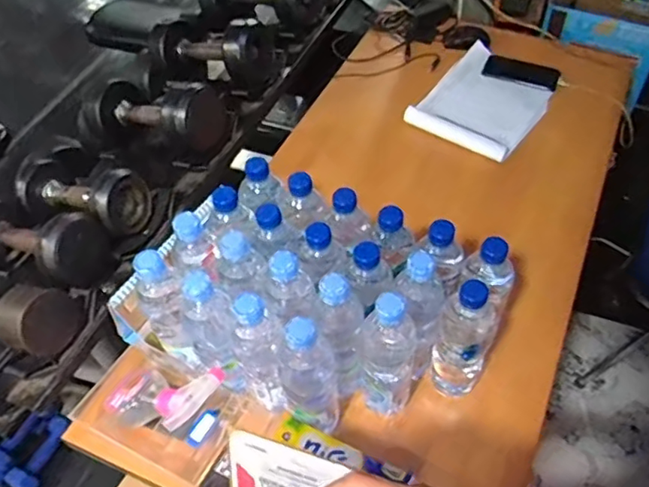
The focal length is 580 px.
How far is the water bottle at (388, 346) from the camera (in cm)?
71.2
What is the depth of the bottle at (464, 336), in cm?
74.1
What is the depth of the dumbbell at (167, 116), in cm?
106.6
